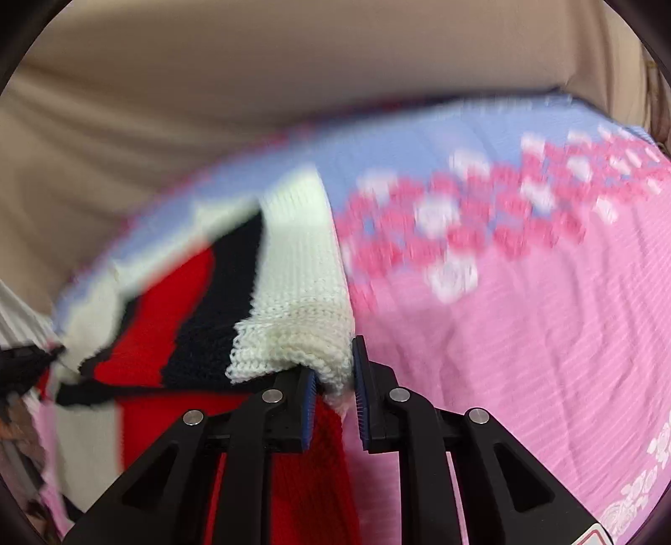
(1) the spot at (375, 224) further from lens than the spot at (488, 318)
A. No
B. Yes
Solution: B
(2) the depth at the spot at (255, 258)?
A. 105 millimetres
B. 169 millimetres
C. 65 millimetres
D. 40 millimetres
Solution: B
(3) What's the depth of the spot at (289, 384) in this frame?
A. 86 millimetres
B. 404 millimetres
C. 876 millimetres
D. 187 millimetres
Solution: A
